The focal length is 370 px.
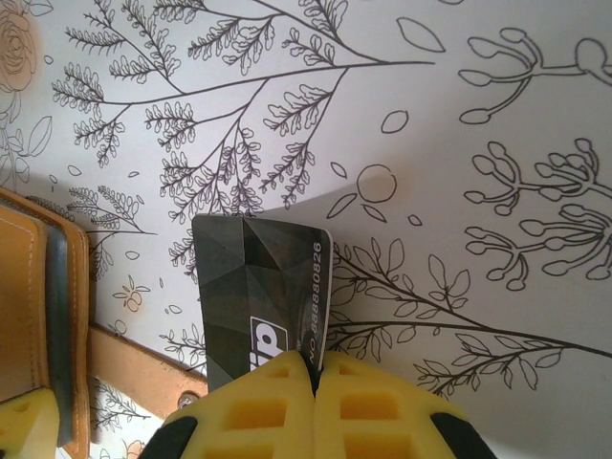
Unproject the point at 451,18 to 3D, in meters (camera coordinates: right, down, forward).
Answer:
(0.028, -0.041, 0.071)

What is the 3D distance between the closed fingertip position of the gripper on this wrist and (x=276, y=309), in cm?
1.8

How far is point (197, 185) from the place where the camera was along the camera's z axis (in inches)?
4.20

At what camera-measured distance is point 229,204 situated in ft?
0.339

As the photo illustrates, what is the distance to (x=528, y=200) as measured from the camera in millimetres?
72

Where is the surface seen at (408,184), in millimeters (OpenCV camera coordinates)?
(22, -10, 81)

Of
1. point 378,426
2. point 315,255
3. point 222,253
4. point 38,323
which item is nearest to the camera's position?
point 378,426

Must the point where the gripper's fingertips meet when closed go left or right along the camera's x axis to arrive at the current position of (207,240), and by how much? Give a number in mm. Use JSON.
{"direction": "left", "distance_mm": 31}

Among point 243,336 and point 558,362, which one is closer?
point 558,362

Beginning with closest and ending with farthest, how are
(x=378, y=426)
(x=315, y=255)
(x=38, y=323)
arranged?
(x=378, y=426)
(x=315, y=255)
(x=38, y=323)

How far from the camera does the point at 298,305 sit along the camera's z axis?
8.9 cm

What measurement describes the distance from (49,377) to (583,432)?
164 millimetres

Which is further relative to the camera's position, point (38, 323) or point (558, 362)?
point (38, 323)

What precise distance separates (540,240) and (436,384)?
41 mm

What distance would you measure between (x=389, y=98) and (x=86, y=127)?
3.95 inches

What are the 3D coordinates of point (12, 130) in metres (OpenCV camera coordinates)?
(-0.112, -0.037, 0.140)

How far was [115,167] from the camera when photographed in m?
0.120

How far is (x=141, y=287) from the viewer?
4.98 inches

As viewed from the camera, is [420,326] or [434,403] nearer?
[434,403]

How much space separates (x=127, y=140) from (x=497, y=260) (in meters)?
0.108

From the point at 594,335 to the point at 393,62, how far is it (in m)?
0.067

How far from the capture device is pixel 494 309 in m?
0.079

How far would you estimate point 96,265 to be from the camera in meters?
0.135

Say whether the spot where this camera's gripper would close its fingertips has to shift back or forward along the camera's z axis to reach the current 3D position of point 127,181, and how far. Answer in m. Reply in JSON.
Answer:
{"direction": "forward", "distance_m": 0.025}

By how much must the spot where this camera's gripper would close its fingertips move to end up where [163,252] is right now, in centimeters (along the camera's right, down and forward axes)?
(-4.8, -2.8, 2.5)

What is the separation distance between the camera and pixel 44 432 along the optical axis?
121 millimetres
